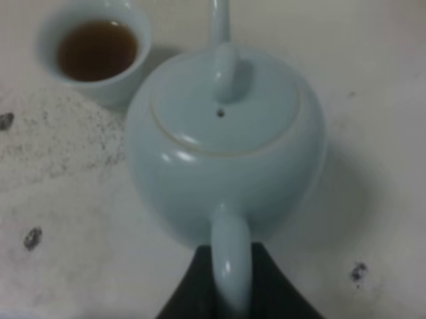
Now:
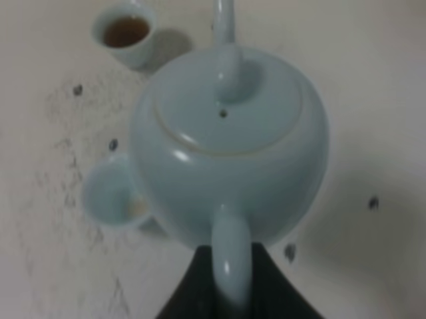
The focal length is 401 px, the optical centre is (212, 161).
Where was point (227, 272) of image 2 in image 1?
moved
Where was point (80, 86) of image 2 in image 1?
[10, 114]
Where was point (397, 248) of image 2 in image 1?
out of view
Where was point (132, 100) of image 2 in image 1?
[86, 162]
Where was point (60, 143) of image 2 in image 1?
out of view
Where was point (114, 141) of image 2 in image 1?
[37, 232]
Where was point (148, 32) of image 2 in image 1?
[134, 59]
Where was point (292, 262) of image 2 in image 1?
out of view
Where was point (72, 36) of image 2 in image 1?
[22, 26]
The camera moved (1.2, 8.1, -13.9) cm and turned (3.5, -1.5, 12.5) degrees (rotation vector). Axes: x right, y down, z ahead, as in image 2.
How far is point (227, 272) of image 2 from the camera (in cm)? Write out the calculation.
In image 1: it moved, so can't triangulate
Depth by eye ≈ 9.3 cm
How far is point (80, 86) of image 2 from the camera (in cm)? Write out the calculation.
In image 1: (10, 114)
Lens distortion: small
Without the rotation = (10, 114) rotated by (-3.5, 1.5, -12.5) degrees = (21, 182)
Shift in y = 182 - 86 = 96 px
Pixels from centre = 182 - 161 = 21 px
Depth = (focal length × move down - pixels from centre × move ahead) / shift = (401 × 8.1 - 21 × (-13.9)) / 96 = (3248.1 - (-291.9)) / 96 = 3540 / 96 = 36.9 cm
